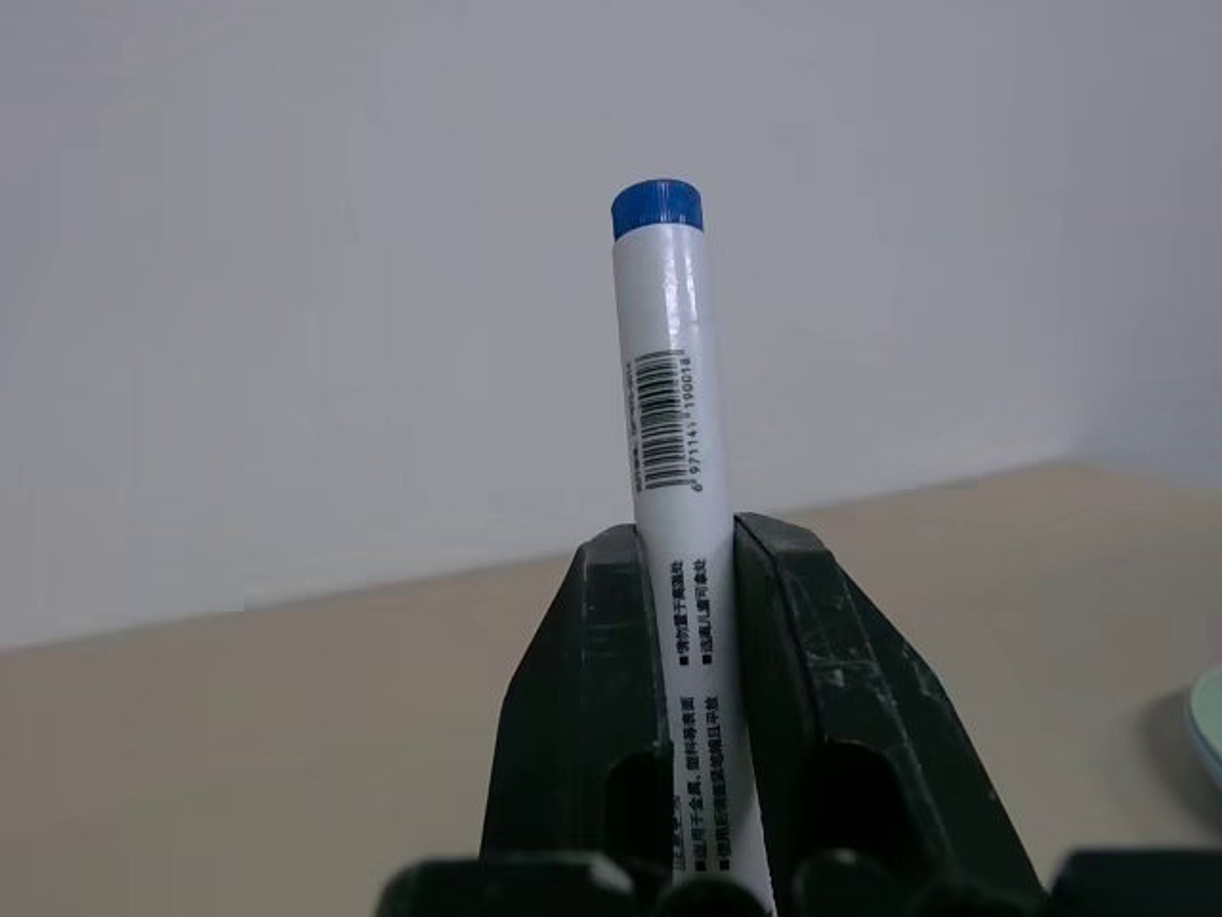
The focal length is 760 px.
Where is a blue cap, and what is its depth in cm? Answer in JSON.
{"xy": [652, 201], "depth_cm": 9.7}
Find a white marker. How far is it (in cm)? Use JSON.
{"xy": [669, 335], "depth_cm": 9.4}
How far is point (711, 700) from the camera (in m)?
0.09
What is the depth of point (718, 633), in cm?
8.7
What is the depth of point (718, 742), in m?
0.08
